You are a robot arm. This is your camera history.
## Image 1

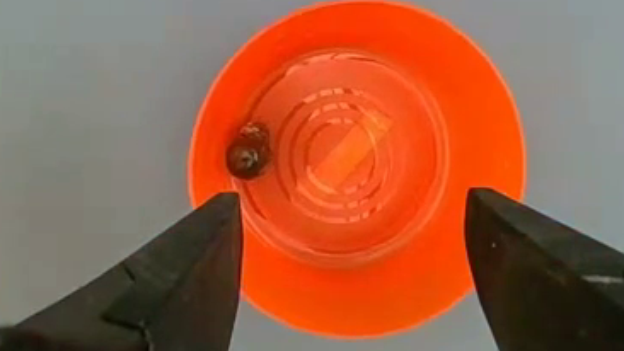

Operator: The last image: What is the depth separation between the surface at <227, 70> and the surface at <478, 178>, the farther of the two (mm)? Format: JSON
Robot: {"estimate_mm": 37}
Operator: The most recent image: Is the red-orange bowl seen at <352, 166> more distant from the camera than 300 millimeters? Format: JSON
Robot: {"estimate": false}
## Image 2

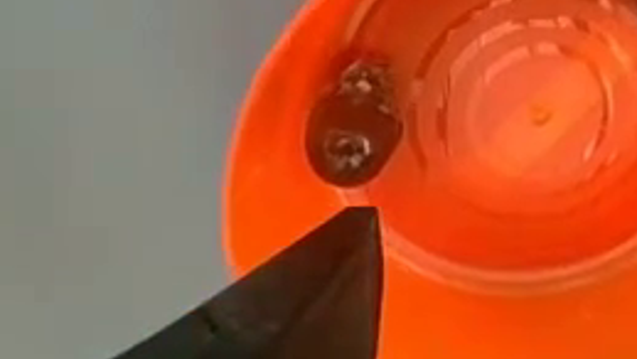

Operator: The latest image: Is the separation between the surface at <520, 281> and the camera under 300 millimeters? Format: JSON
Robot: {"estimate": true}
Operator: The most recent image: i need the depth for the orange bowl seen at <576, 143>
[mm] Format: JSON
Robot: {"estimate_mm": 167}
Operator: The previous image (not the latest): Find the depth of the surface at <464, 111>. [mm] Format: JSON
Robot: {"estimate_mm": 216}
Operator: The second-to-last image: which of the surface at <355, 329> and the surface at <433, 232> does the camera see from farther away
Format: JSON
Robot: {"estimate": "surface at <433, 232>"}
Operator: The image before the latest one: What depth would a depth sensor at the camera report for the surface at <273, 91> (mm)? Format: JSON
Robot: {"estimate_mm": 224}
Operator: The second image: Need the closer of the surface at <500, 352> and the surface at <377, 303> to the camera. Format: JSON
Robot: {"estimate": "surface at <377, 303>"}
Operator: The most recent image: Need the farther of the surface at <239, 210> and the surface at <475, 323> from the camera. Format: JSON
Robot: {"estimate": "surface at <475, 323>"}
